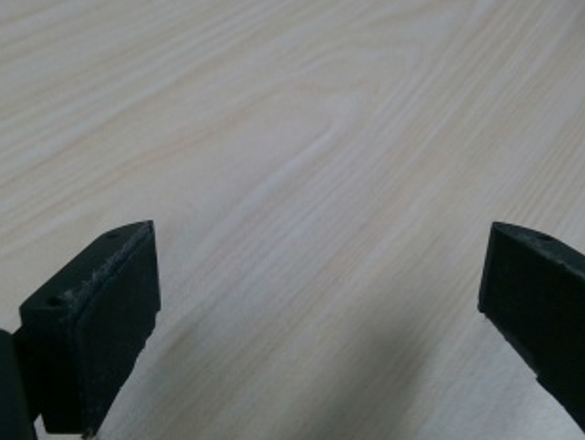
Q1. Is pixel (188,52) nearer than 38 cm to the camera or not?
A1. yes

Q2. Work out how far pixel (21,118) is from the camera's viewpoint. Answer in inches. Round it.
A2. 6 in

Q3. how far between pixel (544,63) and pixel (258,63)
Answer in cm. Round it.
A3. 13 cm

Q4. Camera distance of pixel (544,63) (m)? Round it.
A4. 0.19 m

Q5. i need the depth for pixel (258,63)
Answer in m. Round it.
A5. 0.17 m

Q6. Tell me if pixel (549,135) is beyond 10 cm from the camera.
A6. yes

